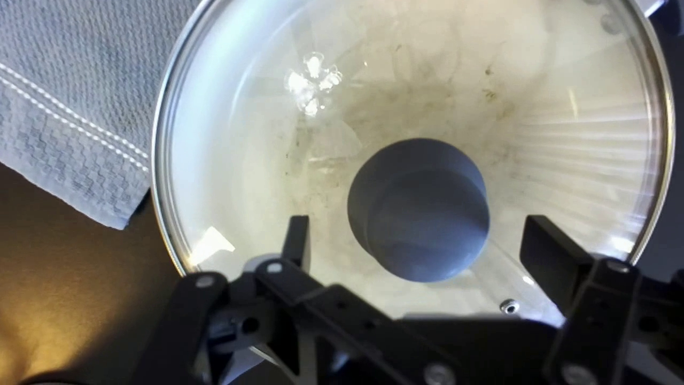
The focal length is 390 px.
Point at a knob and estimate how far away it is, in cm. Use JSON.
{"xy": [421, 214], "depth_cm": 16.2}
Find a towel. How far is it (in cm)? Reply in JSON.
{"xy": [101, 75], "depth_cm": 25.8}
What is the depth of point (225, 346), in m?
0.112
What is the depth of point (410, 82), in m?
0.263
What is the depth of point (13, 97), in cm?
26.6
